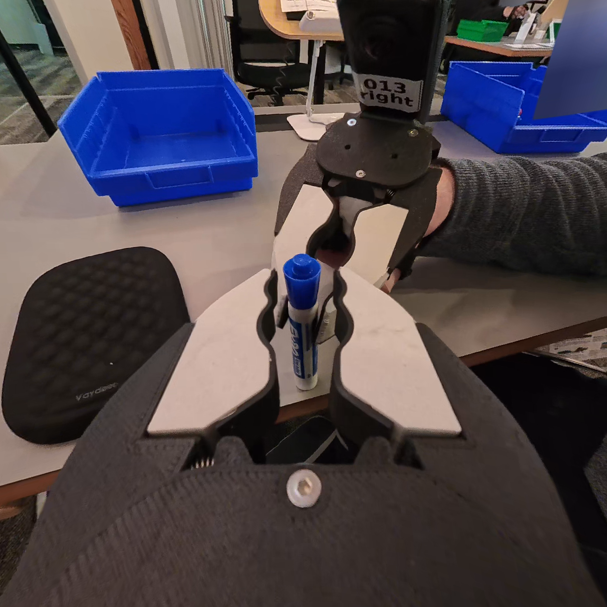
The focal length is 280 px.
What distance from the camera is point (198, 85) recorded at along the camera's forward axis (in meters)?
0.510

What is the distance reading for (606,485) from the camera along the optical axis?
20.7cm

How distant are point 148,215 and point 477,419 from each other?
0.413m

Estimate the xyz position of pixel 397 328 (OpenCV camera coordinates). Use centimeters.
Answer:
(3.1, 0.8, 9.0)

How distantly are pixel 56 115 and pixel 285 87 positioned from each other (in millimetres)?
2558

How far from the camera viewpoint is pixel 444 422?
6.5 cm

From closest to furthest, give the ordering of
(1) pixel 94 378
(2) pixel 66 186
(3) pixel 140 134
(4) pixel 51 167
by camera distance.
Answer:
(1) pixel 94 378
(2) pixel 66 186
(4) pixel 51 167
(3) pixel 140 134

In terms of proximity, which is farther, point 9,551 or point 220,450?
point 9,551

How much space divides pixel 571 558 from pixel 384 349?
0.165ft

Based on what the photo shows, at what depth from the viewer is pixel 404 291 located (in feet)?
0.940

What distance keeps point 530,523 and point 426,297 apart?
252mm

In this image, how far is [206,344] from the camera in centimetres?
8.6

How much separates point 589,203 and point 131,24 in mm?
2936

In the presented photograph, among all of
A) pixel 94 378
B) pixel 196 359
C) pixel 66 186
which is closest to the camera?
pixel 196 359

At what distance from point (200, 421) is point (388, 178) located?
6.30 inches

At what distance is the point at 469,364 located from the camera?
250 mm

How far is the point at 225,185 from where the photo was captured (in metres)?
0.393

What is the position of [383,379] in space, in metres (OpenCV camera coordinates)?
(0.021, 0.020, 0.074)

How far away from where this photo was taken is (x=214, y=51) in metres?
3.466

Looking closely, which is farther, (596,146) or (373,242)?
(596,146)

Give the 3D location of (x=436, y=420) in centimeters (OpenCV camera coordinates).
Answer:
(3.1, 2.7, 6.5)

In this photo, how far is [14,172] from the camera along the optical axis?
52.9cm

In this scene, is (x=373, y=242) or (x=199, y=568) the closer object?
(x=199, y=568)
